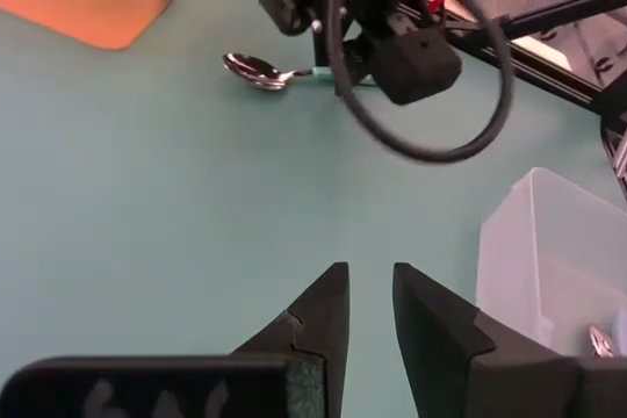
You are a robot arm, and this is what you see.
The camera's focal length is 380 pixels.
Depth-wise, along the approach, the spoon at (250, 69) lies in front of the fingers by 23 cm.
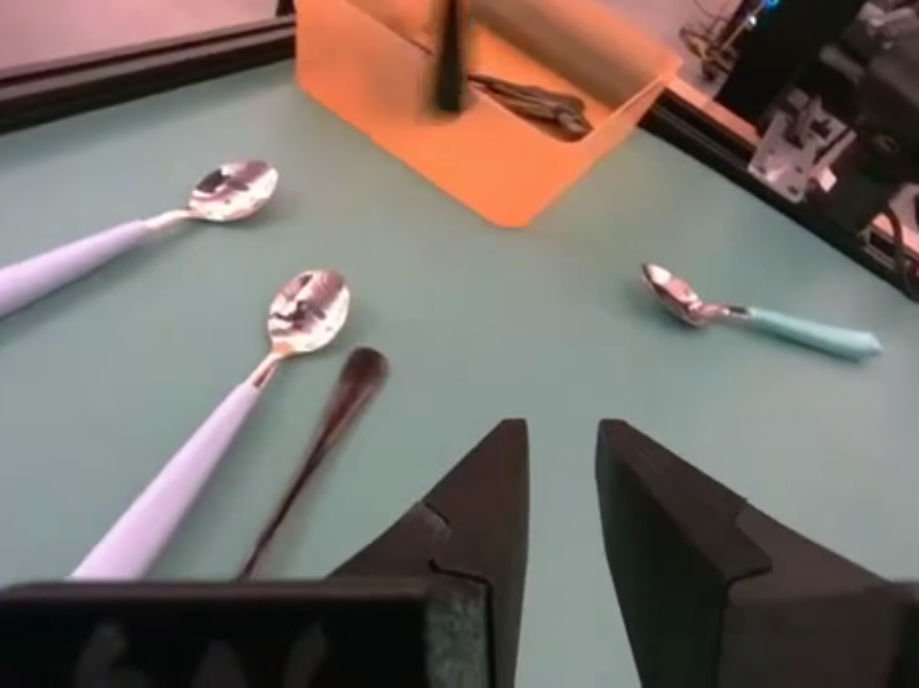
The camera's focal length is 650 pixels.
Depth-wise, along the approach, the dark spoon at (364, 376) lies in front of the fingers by 15 cm.
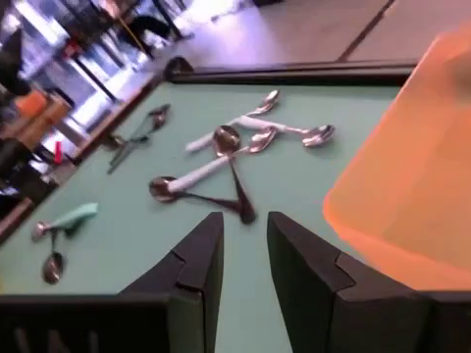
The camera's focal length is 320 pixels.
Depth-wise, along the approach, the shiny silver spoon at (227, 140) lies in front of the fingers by 29 cm.
